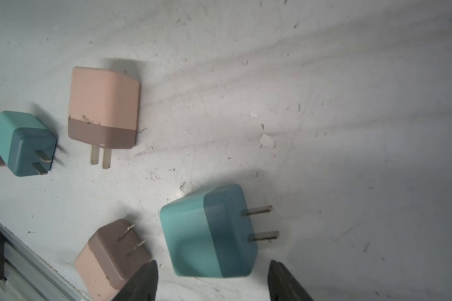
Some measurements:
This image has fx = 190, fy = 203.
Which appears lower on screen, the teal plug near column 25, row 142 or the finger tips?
the finger tips
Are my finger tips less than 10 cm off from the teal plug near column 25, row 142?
nope
